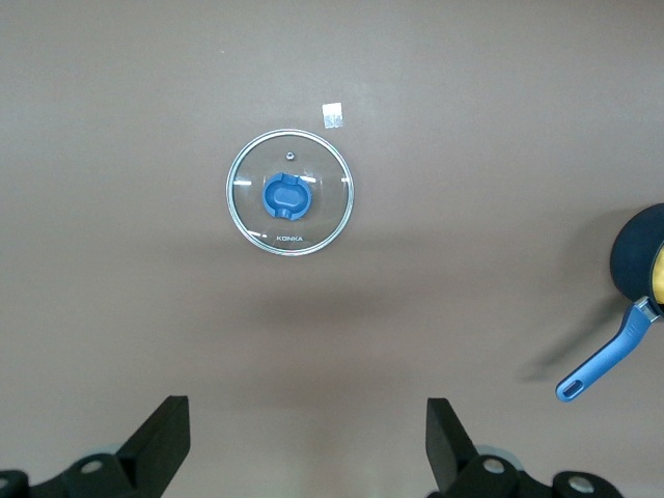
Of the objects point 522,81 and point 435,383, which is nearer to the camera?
point 522,81

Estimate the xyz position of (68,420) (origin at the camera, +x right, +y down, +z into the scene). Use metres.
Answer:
(-0.416, 0.261, 0.622)

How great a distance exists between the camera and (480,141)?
0.537 m

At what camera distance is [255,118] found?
52.2 centimetres

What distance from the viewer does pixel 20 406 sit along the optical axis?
61.4 centimetres

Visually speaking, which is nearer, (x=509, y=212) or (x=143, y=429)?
(x=143, y=429)

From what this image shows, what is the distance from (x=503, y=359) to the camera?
24.30 inches

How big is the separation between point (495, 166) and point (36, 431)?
31.36 inches

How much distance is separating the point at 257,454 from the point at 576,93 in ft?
2.323

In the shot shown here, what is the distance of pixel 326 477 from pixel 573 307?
0.477m

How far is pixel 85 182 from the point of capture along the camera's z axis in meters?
0.535

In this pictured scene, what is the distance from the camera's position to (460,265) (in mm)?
578

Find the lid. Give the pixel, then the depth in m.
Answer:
(291, 192), 0.519 m

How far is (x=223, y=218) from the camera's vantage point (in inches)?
21.75

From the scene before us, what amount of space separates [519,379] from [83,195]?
2.270ft

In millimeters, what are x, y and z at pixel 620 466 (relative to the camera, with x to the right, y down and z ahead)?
(481, 358, 672)

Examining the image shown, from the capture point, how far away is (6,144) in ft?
1.708

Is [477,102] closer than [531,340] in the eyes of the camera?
Yes
